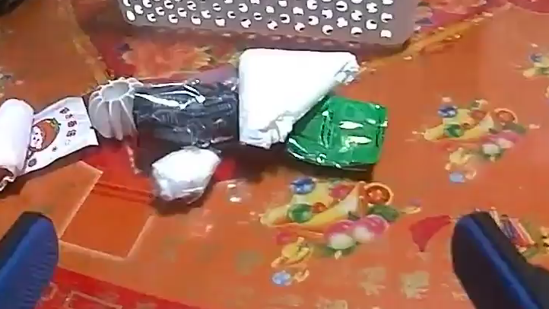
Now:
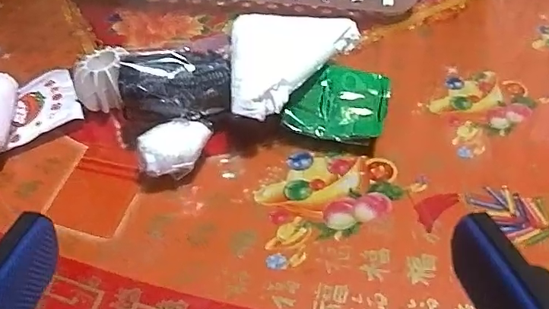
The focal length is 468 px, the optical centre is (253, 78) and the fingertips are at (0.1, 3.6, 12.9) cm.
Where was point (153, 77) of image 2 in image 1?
[166, 107]
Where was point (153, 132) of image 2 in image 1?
[165, 159]
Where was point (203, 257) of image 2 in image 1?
[213, 275]
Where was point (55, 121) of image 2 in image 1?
[70, 147]
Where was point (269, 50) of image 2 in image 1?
[274, 82]
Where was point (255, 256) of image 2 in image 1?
[262, 274]
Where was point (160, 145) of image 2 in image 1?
[173, 171]
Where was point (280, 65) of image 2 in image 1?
[285, 96]
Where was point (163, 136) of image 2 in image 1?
[175, 163]
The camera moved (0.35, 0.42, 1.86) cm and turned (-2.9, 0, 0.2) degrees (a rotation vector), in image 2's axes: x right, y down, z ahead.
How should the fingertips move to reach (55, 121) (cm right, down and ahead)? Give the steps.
Same point in image 1: (70, 147)
Lens distortion: too large to triangulate
Estimated depth ≈ 27.3 cm
Right of the camera ≈ -12.4 cm
Down from the camera ≈ 2.7 cm
Offset = (right, down, depth) - fingertips = (-12.4, 2.7, 27.3) - (0.1, 3.6, 12.9) = (-12.5, -0.9, 14.4) cm
Between the fingers? no
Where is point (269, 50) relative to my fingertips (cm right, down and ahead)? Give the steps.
Same point in image 1: (274, 82)
Lens distortion: small
Without the rotation = (274, 82) rotated by (2.9, 0, -0.2) degrees = (274, 58)
Shift in y = 58 - 50 = 8 px, too small to triangulate
Estimated depth ≈ 25.8 cm
Right of the camera = (x - centre x) · depth / focal length = (269 - 253) · 25.8 / 468 = 0.9 cm
Down from the camera = (y - centre y) · depth / focal length = (50 - 78) · 25.8 / 468 = -1.5 cm
Offset = (right, down, depth) - fingertips = (0.9, -1.5, 25.8) - (0.1, 3.6, 12.9) = (0.8, -5.1, 12.9) cm
Between the fingers? no
